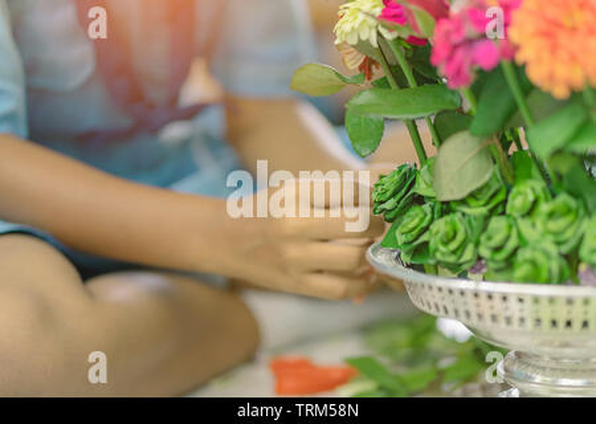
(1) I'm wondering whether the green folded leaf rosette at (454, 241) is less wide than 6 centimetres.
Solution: yes
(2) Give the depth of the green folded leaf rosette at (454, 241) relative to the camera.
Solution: around 75.9 centimetres
